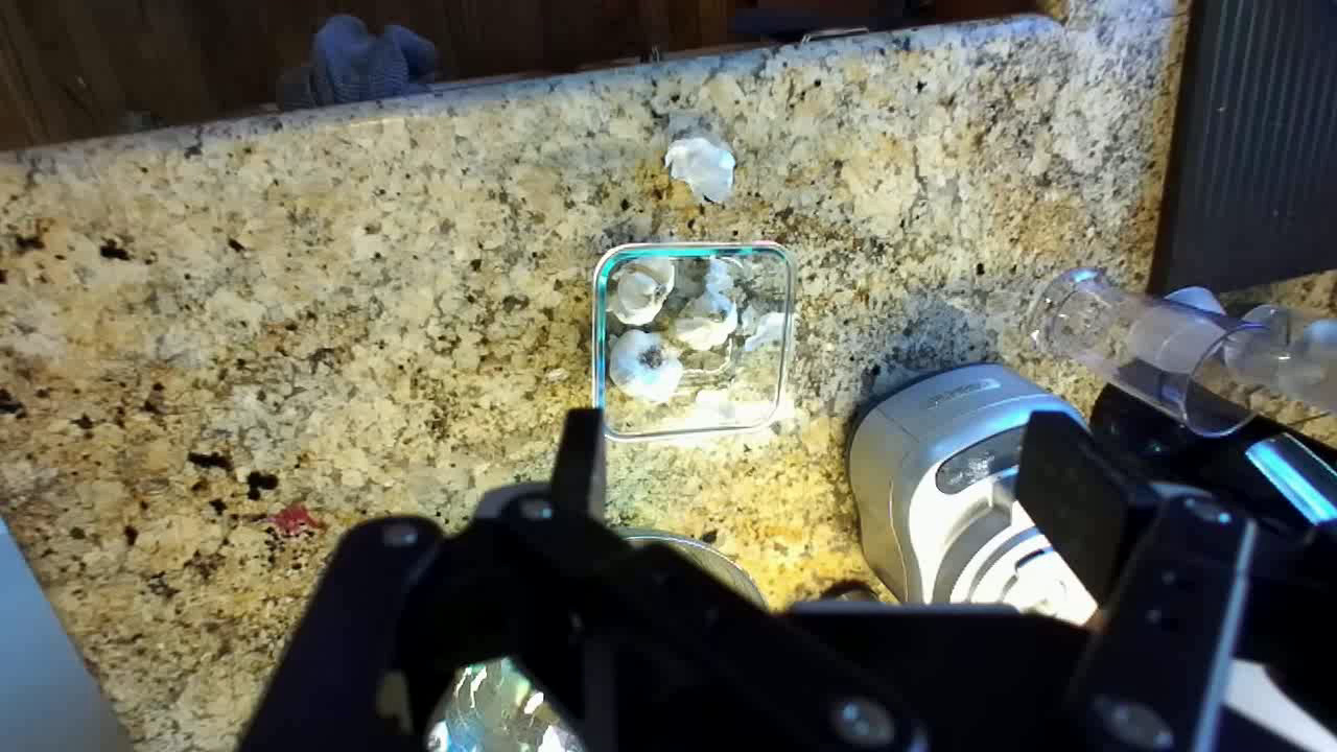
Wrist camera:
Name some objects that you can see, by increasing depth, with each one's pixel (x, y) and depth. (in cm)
white cotton ball: [641, 287]; 60.9 cm
clear plastic cylinder: [1176, 358]; 62.2 cm
white cotton ball: [641, 366]; 62.8 cm
silver kitchen appliance: [932, 468]; 64.4 cm
white cotton ball: [706, 323]; 64.7 cm
clear square container: [688, 339]; 65.0 cm
silver kitchen appliance: [50, 701]; 66.8 cm

